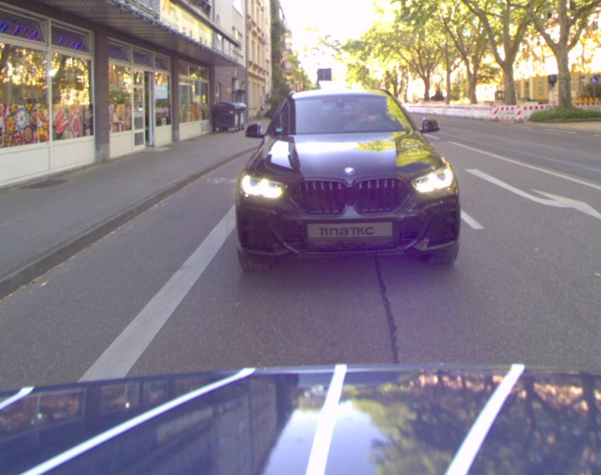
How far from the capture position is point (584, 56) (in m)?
49.2

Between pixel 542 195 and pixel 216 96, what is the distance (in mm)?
18738

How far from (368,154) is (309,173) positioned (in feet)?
2.79

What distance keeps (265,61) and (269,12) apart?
6856 millimetres

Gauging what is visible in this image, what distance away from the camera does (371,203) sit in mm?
4344

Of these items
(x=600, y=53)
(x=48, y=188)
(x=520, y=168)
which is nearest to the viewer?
(x=48, y=188)

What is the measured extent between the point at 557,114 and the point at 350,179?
1269 inches

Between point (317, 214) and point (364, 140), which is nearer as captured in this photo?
point (317, 214)

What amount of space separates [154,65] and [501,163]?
1067 centimetres

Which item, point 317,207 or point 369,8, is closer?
point 317,207

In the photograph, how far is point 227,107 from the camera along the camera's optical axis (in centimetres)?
2389

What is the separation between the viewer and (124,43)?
513 inches

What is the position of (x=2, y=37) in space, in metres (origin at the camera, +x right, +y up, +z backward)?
(-5.58, 3.74, -9.68)

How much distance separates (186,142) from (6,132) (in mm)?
11110

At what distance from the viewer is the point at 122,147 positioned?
13.7m

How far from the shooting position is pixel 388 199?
13.2ft

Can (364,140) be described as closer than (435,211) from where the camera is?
No

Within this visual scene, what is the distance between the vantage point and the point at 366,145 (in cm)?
529

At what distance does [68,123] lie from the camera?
1083cm

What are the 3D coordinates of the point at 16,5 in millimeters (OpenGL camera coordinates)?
(-4678, 3797, -8386)

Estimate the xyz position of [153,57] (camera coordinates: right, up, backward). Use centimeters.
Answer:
(-453, 553, -1579)

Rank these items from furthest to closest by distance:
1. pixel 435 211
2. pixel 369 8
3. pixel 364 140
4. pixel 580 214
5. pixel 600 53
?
1. pixel 369 8
2. pixel 600 53
3. pixel 580 214
4. pixel 364 140
5. pixel 435 211

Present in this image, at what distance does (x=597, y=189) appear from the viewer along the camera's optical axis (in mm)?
8890
